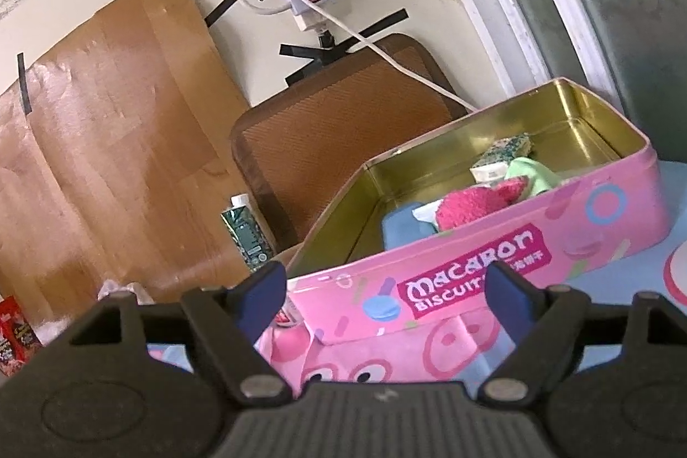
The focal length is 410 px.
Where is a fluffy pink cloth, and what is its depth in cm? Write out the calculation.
Position in the image: (463, 205)
Endpoints: (436, 215), (527, 184)
Size in the image = sqrt((527 - 436)^2 + (215 - 184)^2) = 96 px
Actual size ≈ 7.3 cm
Distance = focal length * actual size / size in the image = 410 * 7.3 / 96 = 31.2 cm
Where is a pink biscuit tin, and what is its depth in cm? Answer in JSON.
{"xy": [352, 290], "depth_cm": 29.2}
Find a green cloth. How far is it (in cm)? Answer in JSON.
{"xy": [518, 166], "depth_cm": 33.5}
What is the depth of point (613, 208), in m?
0.231
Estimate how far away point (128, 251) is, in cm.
63.7
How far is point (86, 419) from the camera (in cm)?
3.9
